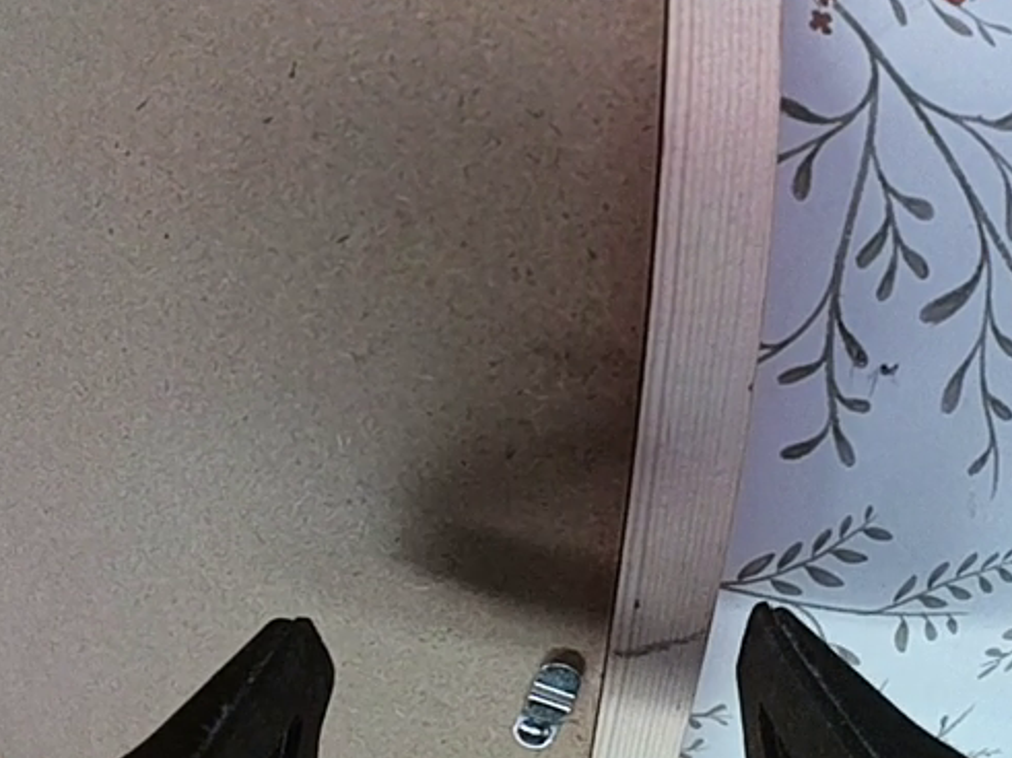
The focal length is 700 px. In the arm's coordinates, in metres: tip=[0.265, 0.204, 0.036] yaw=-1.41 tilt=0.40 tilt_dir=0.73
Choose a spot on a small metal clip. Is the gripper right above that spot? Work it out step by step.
Small metal clip: at (559, 680)
Where the gripper would land: (556, 582)
Error right in the image ≈ 0.000 m
Error up in the image ≈ -0.022 m
Image right, in the arm's axes = (cos(yaw), sin(yaw)) = (cos(-1.41), sin(-1.41)) = (0.160, -0.987)
Image up, in the arm's axes = (-sin(yaw), cos(yaw)) = (0.987, 0.160)
Move = error right * image right + error up * image up = 0.000 * (0.160, -0.987) + (-0.022) * (0.987, 0.160) = (-0.022, -0.004) m
New position = tip + move = (0.265, 0.204) + (-0.022, -0.004) = (0.243, 0.200) m
Length of the move = sqrt((-0.022)^2 + (-0.004)^2) = 0.022 m
Lined up (within 0.02 m)? 0.022 >= 0.02, so no
